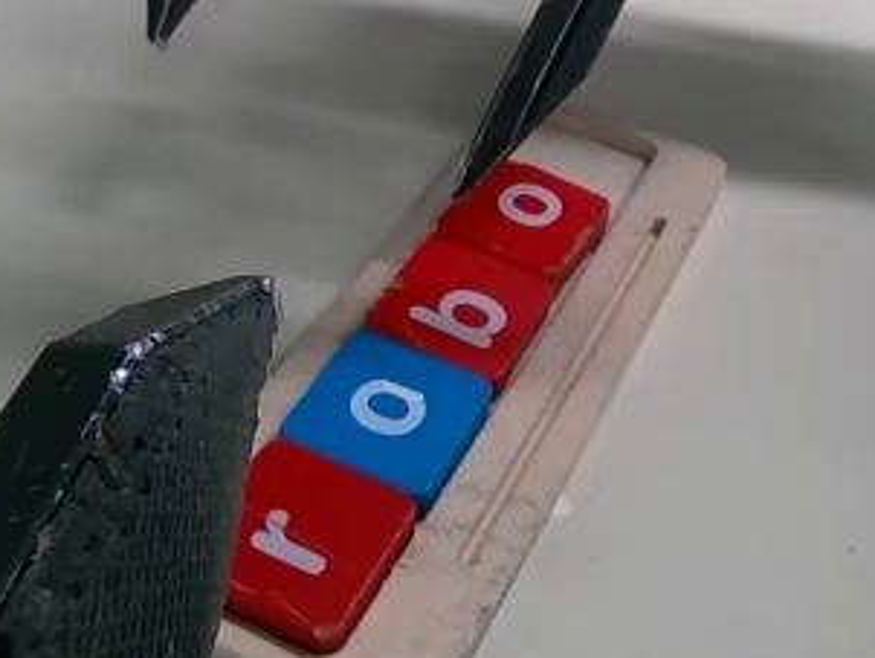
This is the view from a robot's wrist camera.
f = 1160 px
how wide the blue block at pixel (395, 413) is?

0.034 m

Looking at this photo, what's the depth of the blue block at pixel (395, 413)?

0.229 m

